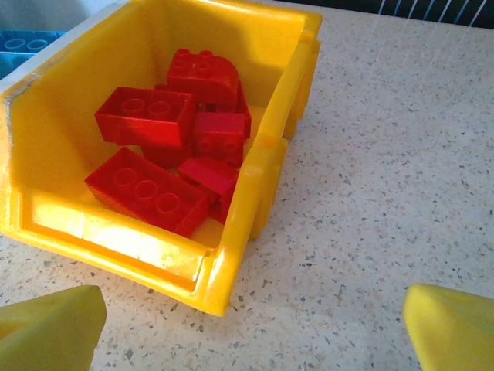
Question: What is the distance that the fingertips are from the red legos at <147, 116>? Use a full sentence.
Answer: The gap from the gripper tips to the red legos at <147, 116> is around 12.6 centimetres.

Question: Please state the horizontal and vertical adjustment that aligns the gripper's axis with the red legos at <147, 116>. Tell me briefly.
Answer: Move the gripper 6.0 centimetres left and 3.3 centimetres up.

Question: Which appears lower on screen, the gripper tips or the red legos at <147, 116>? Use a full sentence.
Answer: In the image, the gripper tips appear lower than the red legos at <147, 116>.

